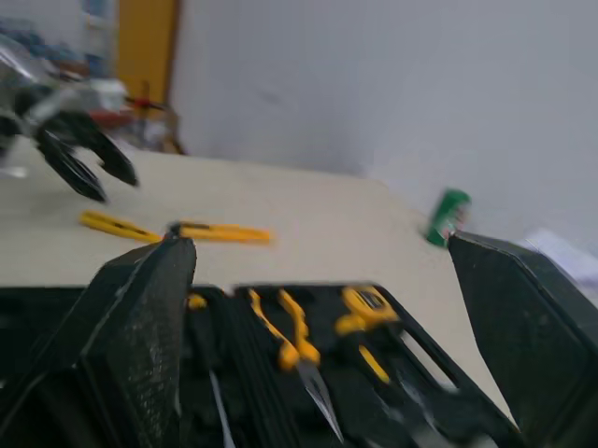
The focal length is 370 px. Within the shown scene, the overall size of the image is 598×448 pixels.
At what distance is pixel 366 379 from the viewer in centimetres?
28.9

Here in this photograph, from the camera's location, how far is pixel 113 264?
0.07m

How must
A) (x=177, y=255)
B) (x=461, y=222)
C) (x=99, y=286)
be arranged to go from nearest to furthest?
(x=99, y=286)
(x=177, y=255)
(x=461, y=222)

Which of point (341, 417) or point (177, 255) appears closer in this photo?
point (177, 255)

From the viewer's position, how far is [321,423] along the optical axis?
25.1cm

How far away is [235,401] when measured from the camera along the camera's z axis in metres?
0.25

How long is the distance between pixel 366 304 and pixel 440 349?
0.08 meters

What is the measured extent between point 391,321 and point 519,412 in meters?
0.31

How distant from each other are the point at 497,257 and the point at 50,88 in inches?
17.49

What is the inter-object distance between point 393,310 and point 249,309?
6.20 inches

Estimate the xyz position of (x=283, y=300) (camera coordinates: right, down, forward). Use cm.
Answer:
(-1.6, 7.5, 36.5)

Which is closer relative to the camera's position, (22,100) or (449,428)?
(449,428)

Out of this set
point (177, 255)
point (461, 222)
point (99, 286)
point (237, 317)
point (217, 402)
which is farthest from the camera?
point (461, 222)

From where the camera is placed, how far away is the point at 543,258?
69 mm

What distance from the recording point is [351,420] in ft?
0.82

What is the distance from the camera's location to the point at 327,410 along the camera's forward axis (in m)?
0.26

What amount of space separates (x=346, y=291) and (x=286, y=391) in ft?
0.50

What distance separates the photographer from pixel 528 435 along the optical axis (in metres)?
0.07

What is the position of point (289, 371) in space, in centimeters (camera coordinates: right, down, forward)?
(-0.8, 11.3, 28.2)

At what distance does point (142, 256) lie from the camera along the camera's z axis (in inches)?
2.97

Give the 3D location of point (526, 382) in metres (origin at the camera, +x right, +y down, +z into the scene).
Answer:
(0.042, 0.029, 0.067)

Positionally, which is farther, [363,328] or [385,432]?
[363,328]

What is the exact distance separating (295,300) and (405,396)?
0.14 metres
